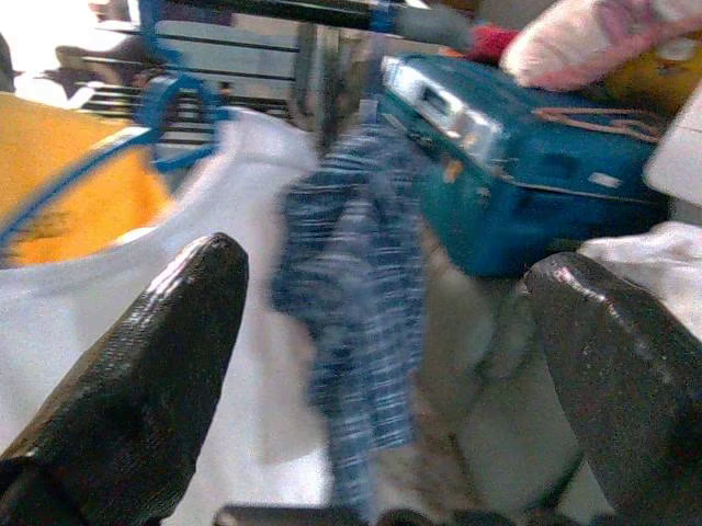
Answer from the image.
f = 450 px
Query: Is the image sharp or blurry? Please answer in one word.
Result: Blurry
Query: Is the white garment located at column 66, row 318 set back farther from the camera than the point at column 652, row 382? Answer yes or no.
Result: yes
Query: Estimate the camera's range to the point at column 169, row 471. Give it in mm. Answer in a sentence.
Result: The distance from the camera to the point at column 169, row 471 is 68 mm.
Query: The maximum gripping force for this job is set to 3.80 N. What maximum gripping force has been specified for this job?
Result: The maximum gripping force is 3.80 N.
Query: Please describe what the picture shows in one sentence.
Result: Two dark gripper fingers frame a cluttered scene with a hanging blue patterned cloth, white fabric, a yellow-orange item, a blue hanger and a teal case.
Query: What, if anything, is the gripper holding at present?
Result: The gripper does not appear to be holding anything.
Query: What's the distance between the white garment located at column 66, row 318 and the point at column 499, row 147, in mm? Answer in a sentence.
Result: The estimated distance from the point at column 499, row 147 to the white garment located at column 66, row 318 is 617 mm.
Query: please estimate depth for the point at column 499, row 147
Give it in mm. Answer in a sentence.
Result: The camera is separated from the point at column 499, row 147 by 685 mm.
